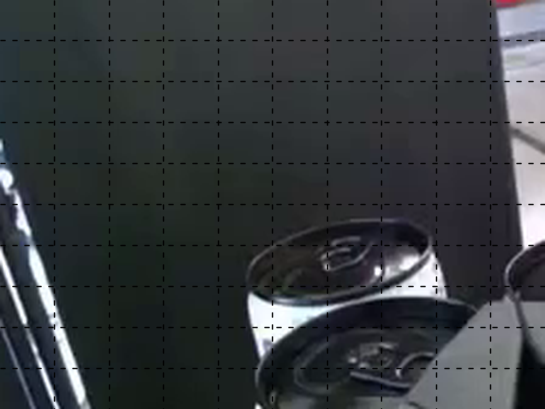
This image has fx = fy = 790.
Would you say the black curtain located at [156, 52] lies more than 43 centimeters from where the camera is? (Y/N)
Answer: Y
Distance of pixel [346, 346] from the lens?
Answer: 18.7 centimeters
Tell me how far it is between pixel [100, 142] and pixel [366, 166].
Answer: 25.7 centimeters
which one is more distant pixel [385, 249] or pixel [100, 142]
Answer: pixel [100, 142]
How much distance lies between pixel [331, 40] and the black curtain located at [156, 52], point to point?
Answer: 16.5 centimeters
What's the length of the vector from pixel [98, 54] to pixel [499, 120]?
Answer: 41.7 centimeters
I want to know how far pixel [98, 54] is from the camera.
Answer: 74.8 centimeters
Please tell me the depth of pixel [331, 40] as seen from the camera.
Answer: 78.5 centimeters
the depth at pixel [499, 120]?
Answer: 85.4 centimeters
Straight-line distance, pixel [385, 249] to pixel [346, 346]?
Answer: 5.6 centimeters
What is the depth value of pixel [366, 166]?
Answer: 82.8 centimeters
